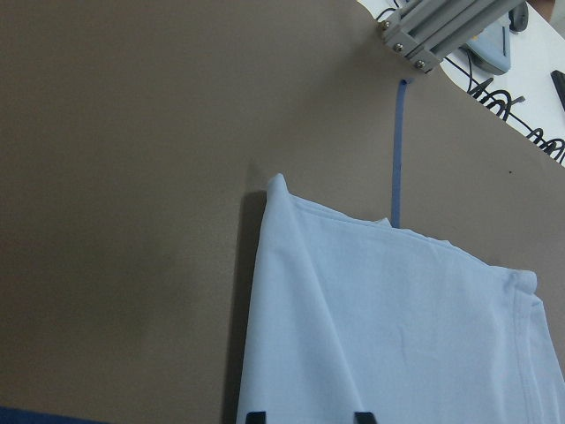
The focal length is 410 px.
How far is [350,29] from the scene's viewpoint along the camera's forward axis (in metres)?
0.399

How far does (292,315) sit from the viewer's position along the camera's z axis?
263 mm

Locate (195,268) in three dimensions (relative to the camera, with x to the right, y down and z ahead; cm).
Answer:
(-5.1, 3.2, 23.8)

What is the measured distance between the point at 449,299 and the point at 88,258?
285 mm

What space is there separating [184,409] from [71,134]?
0.158m

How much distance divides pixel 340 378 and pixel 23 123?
9.35 inches

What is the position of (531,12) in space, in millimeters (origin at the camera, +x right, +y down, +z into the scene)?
(629, -512, 1035)

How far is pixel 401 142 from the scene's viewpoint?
387mm

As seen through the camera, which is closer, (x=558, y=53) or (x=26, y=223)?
(x=26, y=223)

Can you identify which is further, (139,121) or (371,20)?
(371,20)

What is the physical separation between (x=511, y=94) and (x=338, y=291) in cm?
72.1

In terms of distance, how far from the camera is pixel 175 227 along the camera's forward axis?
0.240 m

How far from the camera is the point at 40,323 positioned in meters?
0.189

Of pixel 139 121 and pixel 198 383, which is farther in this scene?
pixel 139 121

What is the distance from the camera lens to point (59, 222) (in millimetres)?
207

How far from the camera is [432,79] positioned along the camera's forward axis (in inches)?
17.81

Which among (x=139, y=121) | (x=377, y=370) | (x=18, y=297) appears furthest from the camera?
(x=377, y=370)

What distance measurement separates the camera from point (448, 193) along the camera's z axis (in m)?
0.404

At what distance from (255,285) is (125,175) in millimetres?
101

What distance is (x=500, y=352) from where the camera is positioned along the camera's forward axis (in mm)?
365

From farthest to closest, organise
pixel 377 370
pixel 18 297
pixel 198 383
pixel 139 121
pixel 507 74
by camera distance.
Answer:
1. pixel 507 74
2. pixel 377 370
3. pixel 139 121
4. pixel 198 383
5. pixel 18 297

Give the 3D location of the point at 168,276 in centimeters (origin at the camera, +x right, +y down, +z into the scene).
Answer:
(-6.4, 3.4, 22.9)

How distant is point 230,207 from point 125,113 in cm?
8.4
